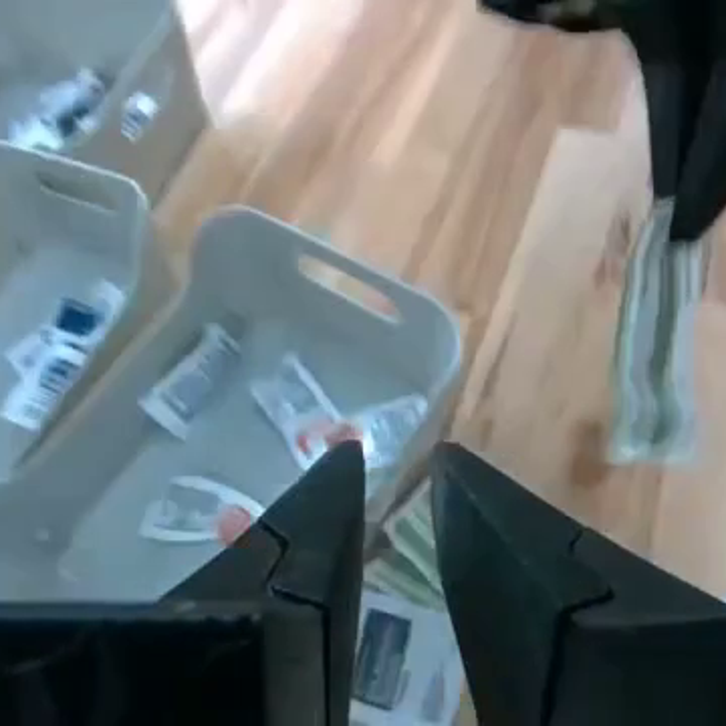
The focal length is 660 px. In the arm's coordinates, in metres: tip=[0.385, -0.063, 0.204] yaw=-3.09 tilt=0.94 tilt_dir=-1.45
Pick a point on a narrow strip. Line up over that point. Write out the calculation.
Narrow strip: pixel (654, 353)
Going straight down, the gripper lands at: (406, 670)
Gap right in the picture: about 0.087 m
Gap up in the picture: about 0.076 m
Picture right, in the arm's axes = (cos(yaw), sin(yaw)) = (cos(-3.09), sin(-3.09)) = (-0.999, -0.052)
Picture up, in the arm's axes = (-sin(yaw), cos(yaw)) = (0.052, -0.999)
Move = gap right * picture right + gap up * picture up = 0.087 * (-0.999, -0.052) + 0.076 * (0.052, -0.999) = (-0.083, -0.080) m
Target = tip + move = (0.385, -0.063) + (-0.083, -0.080) = (0.302, -0.143) m
Length of the move = sqrt((-0.083)^2 + (-0.080)^2) = 0.115 m
Lined up to begin with (within 0.02 m)? 0.115 >= 0.02, so no
